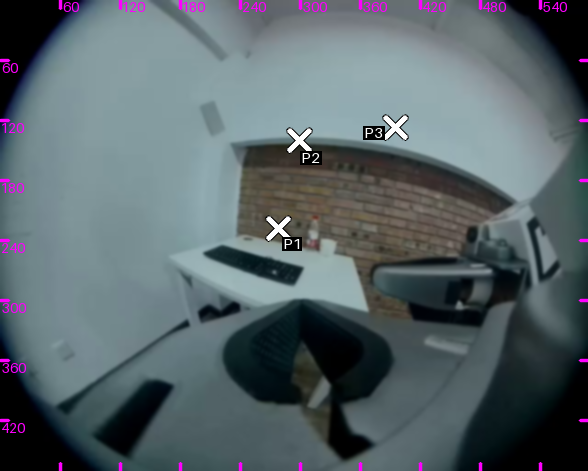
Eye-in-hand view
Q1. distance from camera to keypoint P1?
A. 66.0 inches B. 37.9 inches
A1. B.

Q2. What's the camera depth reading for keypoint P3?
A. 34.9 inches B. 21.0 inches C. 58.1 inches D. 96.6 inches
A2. B.

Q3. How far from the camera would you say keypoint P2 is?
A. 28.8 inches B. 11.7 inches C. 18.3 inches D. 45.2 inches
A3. A.

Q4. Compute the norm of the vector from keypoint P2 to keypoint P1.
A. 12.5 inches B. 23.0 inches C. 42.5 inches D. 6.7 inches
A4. B.

